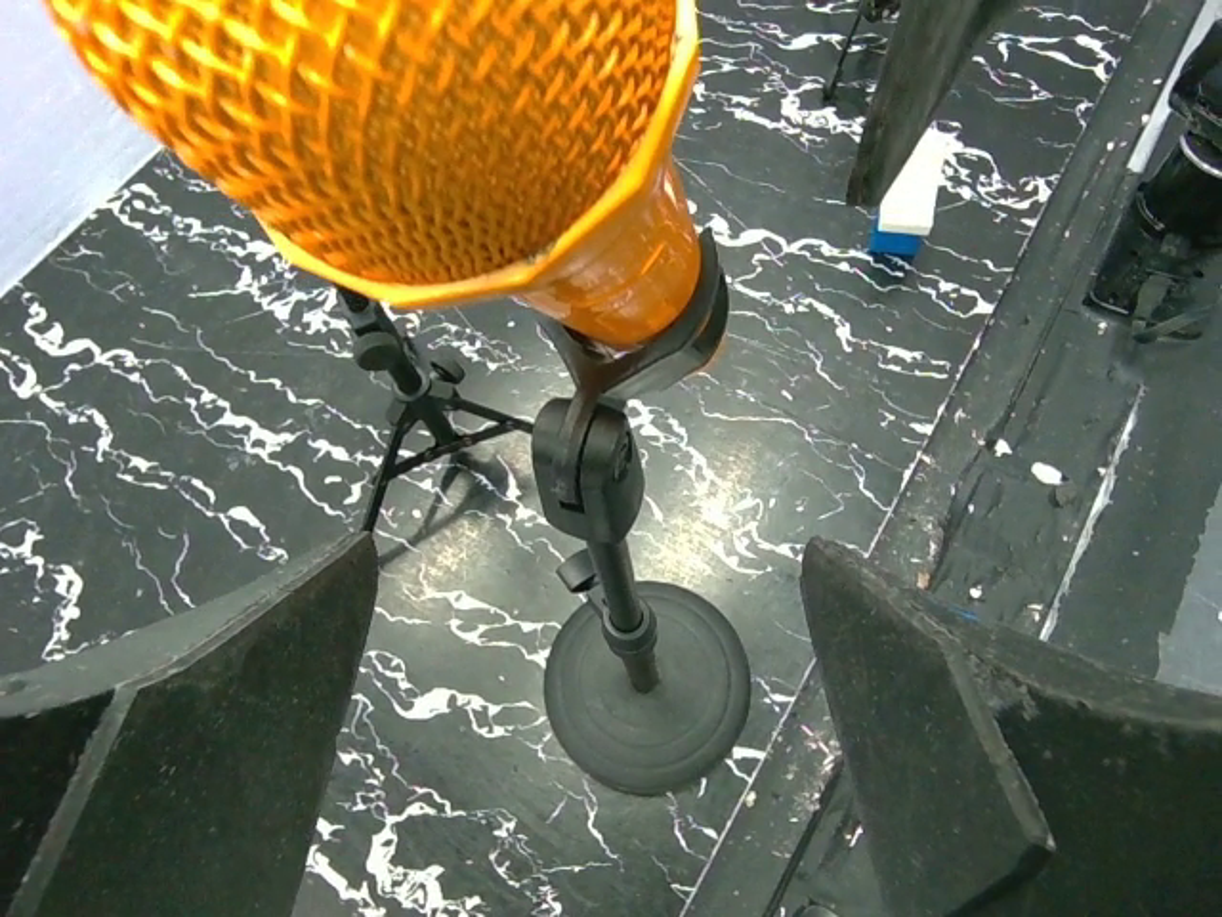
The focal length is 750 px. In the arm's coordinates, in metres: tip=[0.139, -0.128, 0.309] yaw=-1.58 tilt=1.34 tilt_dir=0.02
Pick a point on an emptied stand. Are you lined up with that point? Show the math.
Emptied stand: at (642, 721)
Where the gripper would land if it went straight down: (655, 738)
Error right in the picture ~ -0.007 m
Error up in the picture ~ 0.009 m
Picture right, in the arm's axes = (cos(yaw), sin(yaw)) = (cos(-1.58), sin(-1.58)) = (-0.009, -1.000)
Picture up, in the arm's axes = (-sin(yaw), cos(yaw)) = (1.000, -0.009)
Move = error right * picture right + error up * picture up = -0.007 * (-0.009, -1.000) + 0.009 * (1.000, -0.009) = (0.009, 0.007) m
Goal = tip + move = (0.139, -0.128) + (0.009, 0.007) = (0.148, -0.121) m
Length of the move = sqrt(0.009**2 + 0.007**2) = 0.011 m
Lined up (within 0.02 m)? 0.011 < 0.02, so yes
